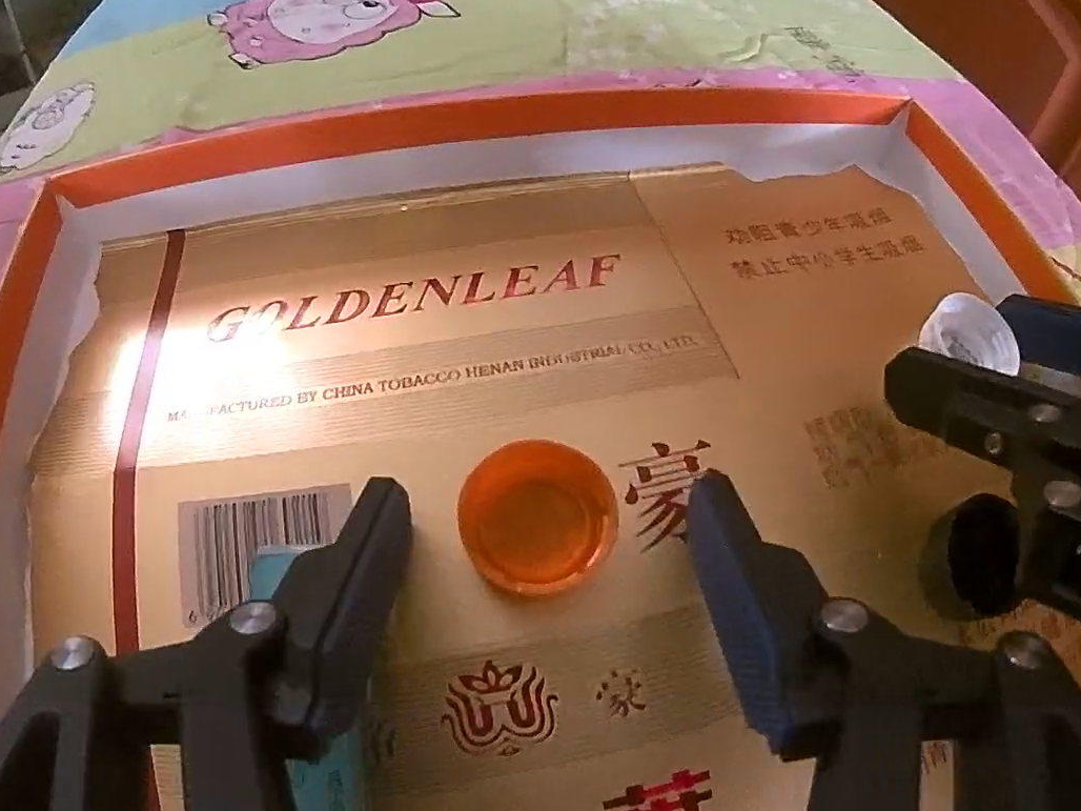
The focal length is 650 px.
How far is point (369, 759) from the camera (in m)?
0.097
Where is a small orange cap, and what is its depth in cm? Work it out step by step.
Location: (538, 511)
Opposite edges: (479, 572), (591, 460)
Span in pixels = √((591 − 479)² + (572 − 460)²) = 158 px
Real span ≈ 3.0 cm
Distance = focal length × real span / span in pixels = 650 × 3.0 / 158 = 12.3 cm
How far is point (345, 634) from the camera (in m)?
0.079
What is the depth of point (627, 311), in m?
0.166
